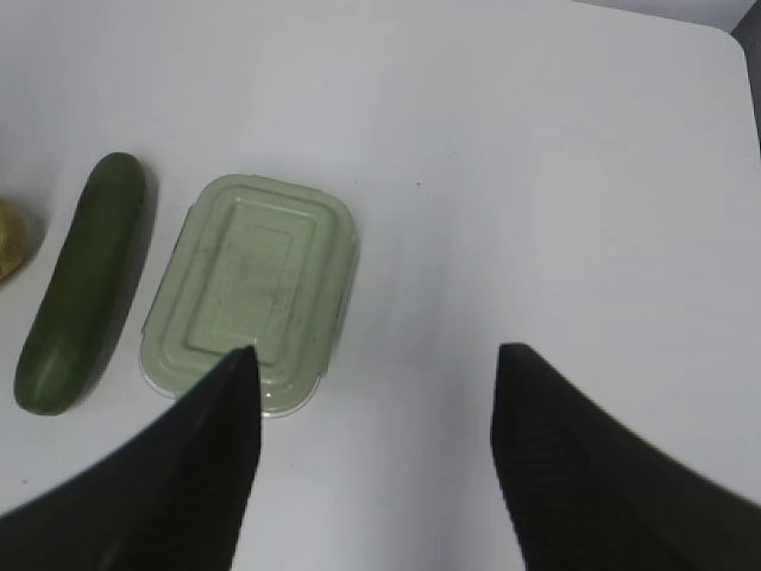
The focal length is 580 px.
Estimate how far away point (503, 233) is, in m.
0.45
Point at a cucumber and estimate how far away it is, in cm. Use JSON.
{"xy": [82, 281], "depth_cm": 35.3}
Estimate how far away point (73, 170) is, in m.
0.42
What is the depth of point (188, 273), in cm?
34.3
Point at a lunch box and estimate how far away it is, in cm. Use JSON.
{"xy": [250, 292], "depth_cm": 34.3}
